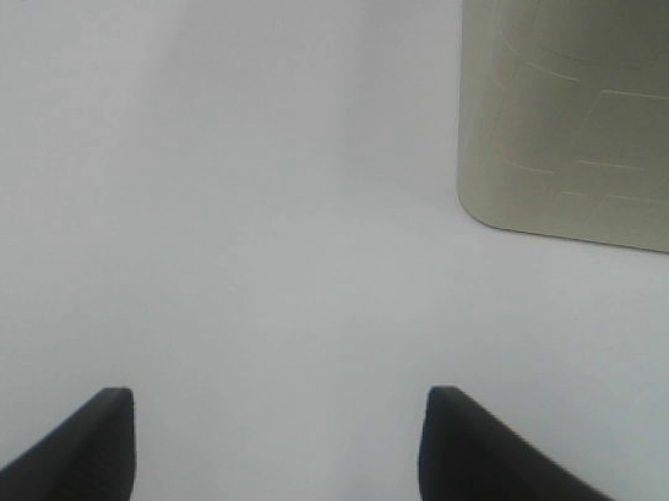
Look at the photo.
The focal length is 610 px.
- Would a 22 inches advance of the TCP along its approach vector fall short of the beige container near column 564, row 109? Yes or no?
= no
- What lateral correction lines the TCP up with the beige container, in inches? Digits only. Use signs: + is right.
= 6.0
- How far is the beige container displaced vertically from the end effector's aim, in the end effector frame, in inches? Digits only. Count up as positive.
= 1.5
